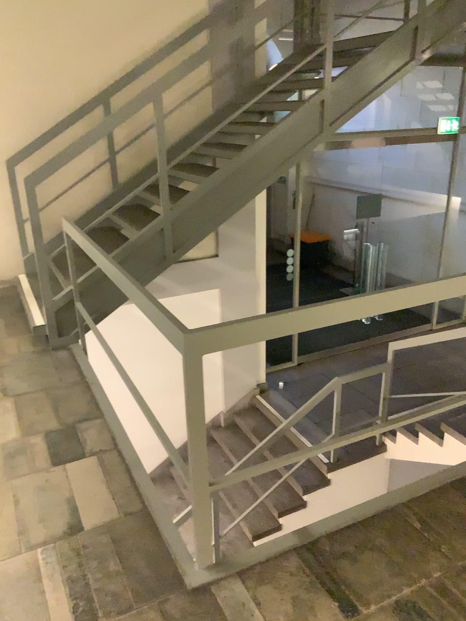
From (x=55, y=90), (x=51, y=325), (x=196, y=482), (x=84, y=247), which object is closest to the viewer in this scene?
(x=196, y=482)

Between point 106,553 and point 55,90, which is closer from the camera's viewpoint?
point 106,553

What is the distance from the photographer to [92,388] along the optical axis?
3035 mm

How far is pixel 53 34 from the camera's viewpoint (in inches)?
169

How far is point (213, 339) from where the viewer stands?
1547 millimetres

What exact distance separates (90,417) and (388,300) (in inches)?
65.4

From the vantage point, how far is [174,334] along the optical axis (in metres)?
1.60

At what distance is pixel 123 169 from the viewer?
195 inches

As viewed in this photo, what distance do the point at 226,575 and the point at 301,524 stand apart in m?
0.38

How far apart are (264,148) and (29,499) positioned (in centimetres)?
276

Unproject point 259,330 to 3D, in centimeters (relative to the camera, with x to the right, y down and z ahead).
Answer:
(9, 8, 160)

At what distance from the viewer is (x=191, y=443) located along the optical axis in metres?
1.63

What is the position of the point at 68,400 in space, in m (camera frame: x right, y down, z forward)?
(-0.92, 0.54, 2.89)

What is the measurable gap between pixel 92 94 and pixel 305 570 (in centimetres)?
414

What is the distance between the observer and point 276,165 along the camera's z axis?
3.85 meters

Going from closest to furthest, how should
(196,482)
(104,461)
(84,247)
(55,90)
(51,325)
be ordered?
1. (196,482)
2. (104,461)
3. (84,247)
4. (51,325)
5. (55,90)

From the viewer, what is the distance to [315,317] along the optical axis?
1733 mm

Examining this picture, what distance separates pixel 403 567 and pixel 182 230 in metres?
2.53

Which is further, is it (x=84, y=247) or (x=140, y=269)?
(x=140, y=269)

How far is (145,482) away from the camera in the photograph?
2.17 metres

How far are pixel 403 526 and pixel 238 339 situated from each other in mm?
1054

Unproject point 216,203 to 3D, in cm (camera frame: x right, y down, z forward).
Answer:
(-11, -72, 371)

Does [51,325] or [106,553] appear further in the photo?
[51,325]
